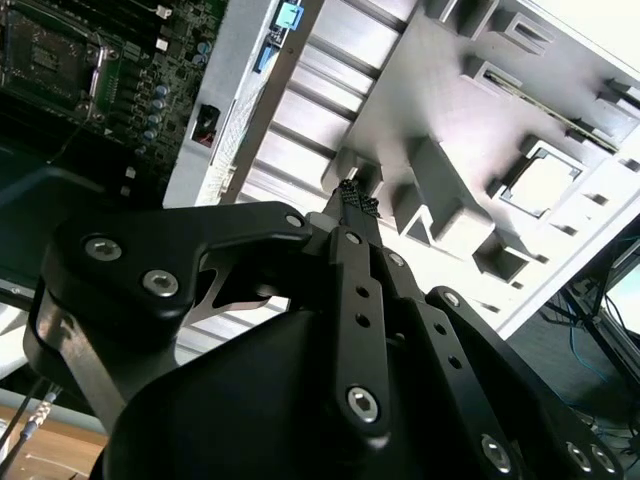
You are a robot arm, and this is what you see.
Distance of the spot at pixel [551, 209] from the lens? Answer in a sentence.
The spot at pixel [551, 209] sits 38cm from the camera.

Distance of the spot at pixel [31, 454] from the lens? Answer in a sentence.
The spot at pixel [31, 454] sits 86cm from the camera.

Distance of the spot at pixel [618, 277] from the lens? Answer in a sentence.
The spot at pixel [618, 277] sits 128cm from the camera.

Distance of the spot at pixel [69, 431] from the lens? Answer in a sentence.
The spot at pixel [69, 431] sits 83cm from the camera.

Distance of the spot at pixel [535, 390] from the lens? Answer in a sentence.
The spot at pixel [535, 390] sits 9cm from the camera.

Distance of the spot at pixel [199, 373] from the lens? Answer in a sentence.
The spot at pixel [199, 373] sits 6cm from the camera.

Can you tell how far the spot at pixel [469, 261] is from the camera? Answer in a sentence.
The spot at pixel [469, 261] appears at a camera distance of 43cm.

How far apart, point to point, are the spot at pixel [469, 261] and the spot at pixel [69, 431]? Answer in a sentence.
The vector from the spot at pixel [469, 261] to the spot at pixel [69, 431] has a length of 89cm.

